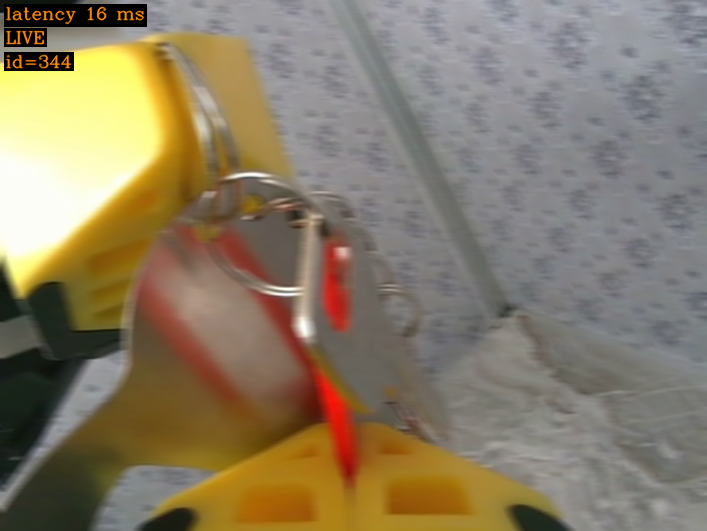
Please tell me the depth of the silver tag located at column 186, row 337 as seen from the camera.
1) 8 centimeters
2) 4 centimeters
1
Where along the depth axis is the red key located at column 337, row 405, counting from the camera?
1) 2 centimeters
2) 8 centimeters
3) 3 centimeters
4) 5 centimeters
2
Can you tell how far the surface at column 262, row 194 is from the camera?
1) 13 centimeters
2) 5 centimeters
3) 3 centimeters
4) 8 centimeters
4
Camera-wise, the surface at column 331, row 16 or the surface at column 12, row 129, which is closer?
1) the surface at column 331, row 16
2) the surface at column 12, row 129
2
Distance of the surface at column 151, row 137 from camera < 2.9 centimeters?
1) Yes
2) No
2
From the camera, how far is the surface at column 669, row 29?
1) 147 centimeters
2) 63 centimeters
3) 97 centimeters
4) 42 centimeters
4
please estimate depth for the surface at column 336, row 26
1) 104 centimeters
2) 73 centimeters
2
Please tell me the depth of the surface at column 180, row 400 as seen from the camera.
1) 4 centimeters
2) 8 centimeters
2
